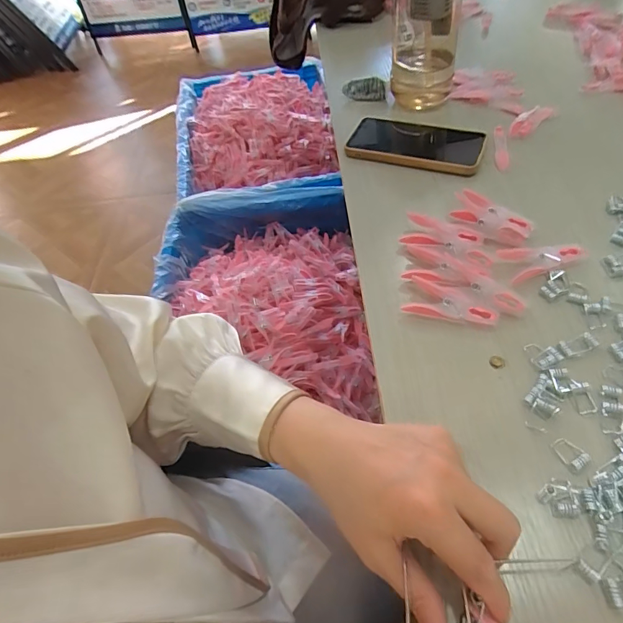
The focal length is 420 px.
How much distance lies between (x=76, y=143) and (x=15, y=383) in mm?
2559

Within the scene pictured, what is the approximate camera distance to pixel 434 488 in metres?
0.206

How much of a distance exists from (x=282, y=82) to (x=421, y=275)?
45.22 inches

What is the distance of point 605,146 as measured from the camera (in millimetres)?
448

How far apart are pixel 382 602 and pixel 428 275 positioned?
333mm

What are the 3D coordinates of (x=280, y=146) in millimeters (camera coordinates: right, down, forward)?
(-76, -432, 1135)

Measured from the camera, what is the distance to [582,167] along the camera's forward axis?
453 mm

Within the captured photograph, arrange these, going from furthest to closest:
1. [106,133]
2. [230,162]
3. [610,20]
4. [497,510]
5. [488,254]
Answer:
[106,133], [230,162], [610,20], [488,254], [497,510]

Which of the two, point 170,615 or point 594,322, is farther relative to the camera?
point 594,322

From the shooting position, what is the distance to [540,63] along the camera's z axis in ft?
2.192

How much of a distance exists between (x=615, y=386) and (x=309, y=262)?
27.17 inches

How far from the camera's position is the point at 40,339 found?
0.715 feet

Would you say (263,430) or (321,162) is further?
(321,162)

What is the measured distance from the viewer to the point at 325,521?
424 mm

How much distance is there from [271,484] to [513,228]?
14.55 inches

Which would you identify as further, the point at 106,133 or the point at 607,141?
the point at 106,133

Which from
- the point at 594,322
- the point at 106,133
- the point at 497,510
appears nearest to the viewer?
the point at 497,510

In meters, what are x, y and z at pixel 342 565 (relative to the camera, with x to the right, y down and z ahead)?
(0.032, 0.261, 0.411)

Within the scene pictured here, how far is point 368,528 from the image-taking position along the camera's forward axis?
21.9 cm

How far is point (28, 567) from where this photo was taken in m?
0.171

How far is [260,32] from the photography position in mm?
2396

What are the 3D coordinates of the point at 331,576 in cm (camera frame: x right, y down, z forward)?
(2.1, 26.9, 40.7)
